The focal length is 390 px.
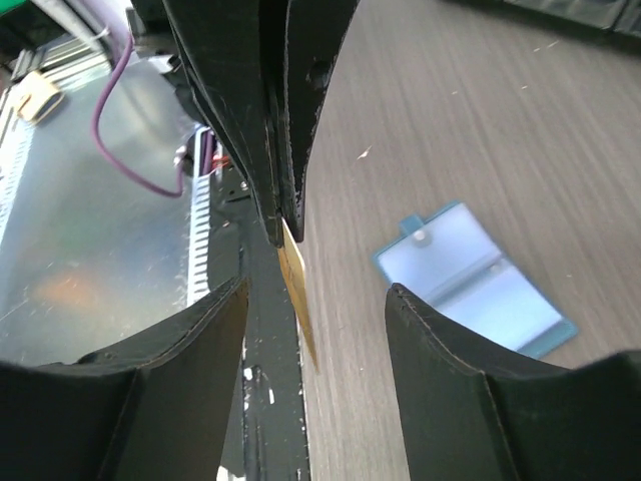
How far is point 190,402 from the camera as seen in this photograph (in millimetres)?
85

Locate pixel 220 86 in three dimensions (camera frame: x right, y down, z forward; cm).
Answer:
(-2.8, -4.3, 10.9)

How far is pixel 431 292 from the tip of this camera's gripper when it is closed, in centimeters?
23.0

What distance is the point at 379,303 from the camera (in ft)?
1.231

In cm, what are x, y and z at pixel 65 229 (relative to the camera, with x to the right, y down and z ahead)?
(-36.5, -1.4, 55.3)

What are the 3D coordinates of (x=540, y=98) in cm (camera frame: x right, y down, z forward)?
(23.1, -15.0, 41.1)

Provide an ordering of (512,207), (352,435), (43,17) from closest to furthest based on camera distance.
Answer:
(352,435), (512,207), (43,17)

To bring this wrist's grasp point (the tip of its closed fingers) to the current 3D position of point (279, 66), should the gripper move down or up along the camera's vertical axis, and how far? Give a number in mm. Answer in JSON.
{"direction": "up", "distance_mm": 68}

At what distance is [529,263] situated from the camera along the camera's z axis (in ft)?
1.141

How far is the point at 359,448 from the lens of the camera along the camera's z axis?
1.080 ft

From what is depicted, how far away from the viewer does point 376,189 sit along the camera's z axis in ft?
1.405

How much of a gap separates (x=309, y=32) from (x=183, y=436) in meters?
0.102

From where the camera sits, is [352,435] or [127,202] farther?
[127,202]

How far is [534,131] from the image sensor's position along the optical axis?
15.68 inches

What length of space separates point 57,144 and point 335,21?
28.13 inches

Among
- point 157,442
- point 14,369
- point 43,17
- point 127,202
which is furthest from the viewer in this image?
point 43,17

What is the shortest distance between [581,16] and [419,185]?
0.784ft

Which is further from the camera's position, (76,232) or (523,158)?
(76,232)

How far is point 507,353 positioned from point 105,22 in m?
0.788

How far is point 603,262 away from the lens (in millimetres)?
329

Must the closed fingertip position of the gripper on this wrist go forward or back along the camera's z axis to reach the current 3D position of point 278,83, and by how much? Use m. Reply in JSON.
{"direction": "back", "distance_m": 0.033}

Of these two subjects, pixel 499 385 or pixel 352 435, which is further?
pixel 352 435

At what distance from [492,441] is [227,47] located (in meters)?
0.103

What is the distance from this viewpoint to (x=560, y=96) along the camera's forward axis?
40.5 cm

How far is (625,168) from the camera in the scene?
35.5 centimetres

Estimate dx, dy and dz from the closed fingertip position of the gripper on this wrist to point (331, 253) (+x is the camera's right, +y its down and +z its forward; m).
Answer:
(0.012, -0.004, 0.264)

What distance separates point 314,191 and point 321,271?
98 millimetres
